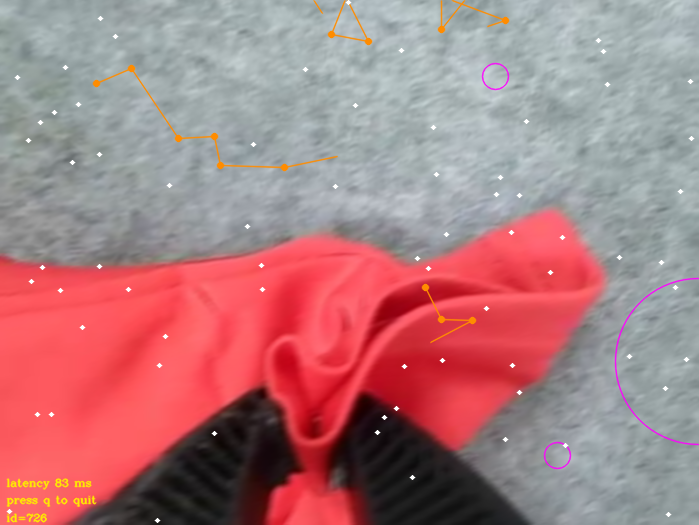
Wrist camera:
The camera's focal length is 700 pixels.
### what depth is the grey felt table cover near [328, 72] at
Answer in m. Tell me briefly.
0.177 metres, roughly.

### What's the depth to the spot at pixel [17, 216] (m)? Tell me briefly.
0.176 metres or so.

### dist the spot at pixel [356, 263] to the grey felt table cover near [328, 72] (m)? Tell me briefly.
approx 0.052 metres

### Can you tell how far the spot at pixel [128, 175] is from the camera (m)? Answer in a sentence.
The spot at pixel [128, 175] sits about 0.177 metres away.

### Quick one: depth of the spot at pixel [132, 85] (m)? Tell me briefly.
Looks like 0.175 metres.

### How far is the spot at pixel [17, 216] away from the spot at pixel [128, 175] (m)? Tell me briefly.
0.029 metres

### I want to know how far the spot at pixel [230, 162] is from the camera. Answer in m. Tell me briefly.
Depth: 0.178 metres.

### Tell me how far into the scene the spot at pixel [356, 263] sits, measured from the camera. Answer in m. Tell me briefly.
Roughly 0.159 metres.

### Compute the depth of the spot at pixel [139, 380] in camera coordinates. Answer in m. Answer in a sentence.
I'd say 0.164 metres.

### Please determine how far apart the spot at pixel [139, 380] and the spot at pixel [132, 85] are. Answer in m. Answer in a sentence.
It comes to 0.072 metres.

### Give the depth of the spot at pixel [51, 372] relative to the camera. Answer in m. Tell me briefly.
Somewhere near 0.163 metres.

